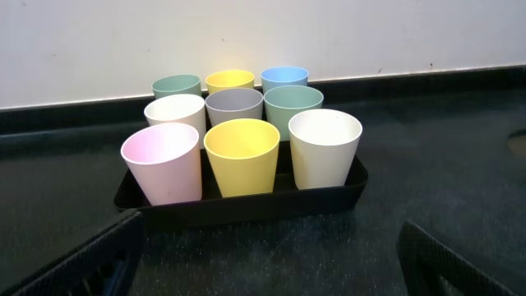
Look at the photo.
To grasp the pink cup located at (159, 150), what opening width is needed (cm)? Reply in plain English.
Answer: The pink cup located at (159, 150) is approximately 6.6 centimeters in width.
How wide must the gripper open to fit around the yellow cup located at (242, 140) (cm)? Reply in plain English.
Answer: The span of the yellow cup located at (242, 140) from edge to edge is 6.2 centimeters.
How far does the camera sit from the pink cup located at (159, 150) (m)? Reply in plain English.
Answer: Seen from the camera, the pink cup located at (159, 150) lies at a depth of 0.290 meters.
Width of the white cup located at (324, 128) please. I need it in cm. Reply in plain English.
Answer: The true width of the white cup located at (324, 128) is 6.3 centimeters.
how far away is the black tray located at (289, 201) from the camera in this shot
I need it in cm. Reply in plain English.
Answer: From the lens, the black tray located at (289, 201) is about 27.0 centimeters away.
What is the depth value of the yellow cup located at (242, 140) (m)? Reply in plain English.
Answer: The yellow cup located at (242, 140) sits 0.296 meters from the camera.
